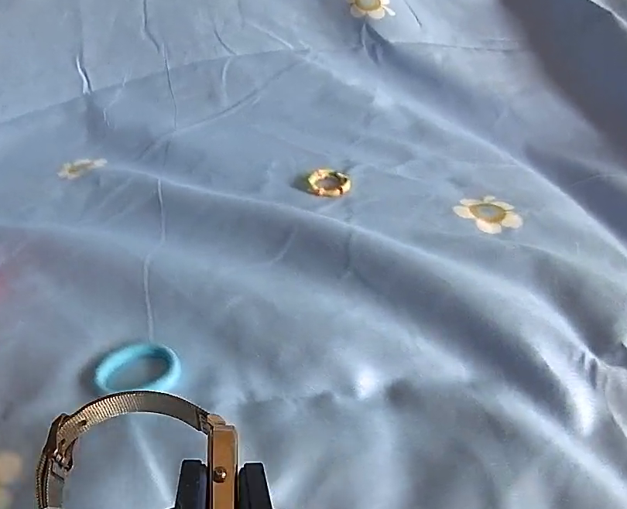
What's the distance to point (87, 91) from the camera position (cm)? Roughly 44.6cm from the viewpoint.
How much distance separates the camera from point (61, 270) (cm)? About 26.4cm.
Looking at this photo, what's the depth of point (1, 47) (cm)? It's roughly 43.3cm from the lens.
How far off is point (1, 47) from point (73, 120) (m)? roughly 0.155m
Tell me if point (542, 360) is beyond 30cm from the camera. No.
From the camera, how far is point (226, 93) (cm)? About 43.4cm.
